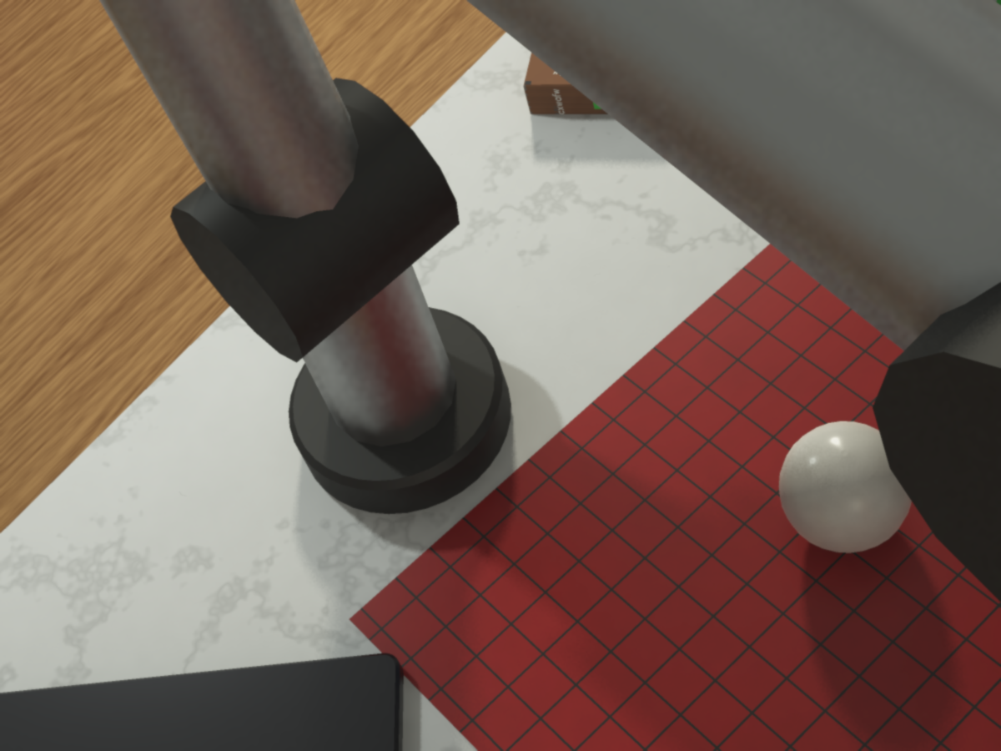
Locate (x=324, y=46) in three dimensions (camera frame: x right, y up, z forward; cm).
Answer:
(-26.1, 48.6, 234.4)

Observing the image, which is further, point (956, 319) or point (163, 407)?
point (163, 407)

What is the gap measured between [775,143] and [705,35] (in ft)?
0.10

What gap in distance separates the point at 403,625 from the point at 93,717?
0.17 m

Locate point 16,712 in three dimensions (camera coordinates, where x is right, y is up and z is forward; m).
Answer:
(-0.266, -0.185, 0.871)

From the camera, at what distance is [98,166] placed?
2292mm

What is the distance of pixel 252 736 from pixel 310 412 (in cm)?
18.9

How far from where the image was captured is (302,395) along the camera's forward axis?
0.93 metres

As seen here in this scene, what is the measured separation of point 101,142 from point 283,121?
5.587 feet

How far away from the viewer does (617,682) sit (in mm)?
826

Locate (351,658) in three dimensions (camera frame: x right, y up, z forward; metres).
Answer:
(-0.080, -0.152, 0.849)

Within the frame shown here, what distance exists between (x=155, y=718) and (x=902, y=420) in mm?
599

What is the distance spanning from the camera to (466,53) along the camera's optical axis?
89.62 inches

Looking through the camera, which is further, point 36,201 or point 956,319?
point 36,201

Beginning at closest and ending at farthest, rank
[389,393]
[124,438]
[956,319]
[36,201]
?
[956,319], [389,393], [124,438], [36,201]

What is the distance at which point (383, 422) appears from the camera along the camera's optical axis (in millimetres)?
877

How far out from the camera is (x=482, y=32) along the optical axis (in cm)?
229.5

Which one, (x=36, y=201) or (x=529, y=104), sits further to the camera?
(x=36, y=201)

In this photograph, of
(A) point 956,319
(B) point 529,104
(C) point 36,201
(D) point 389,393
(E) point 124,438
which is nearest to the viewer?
(A) point 956,319

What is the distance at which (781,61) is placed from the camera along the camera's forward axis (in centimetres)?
34.6

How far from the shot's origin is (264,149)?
0.71 m

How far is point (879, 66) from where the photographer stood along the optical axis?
33.9 centimetres

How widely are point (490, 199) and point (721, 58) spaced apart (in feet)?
2.24
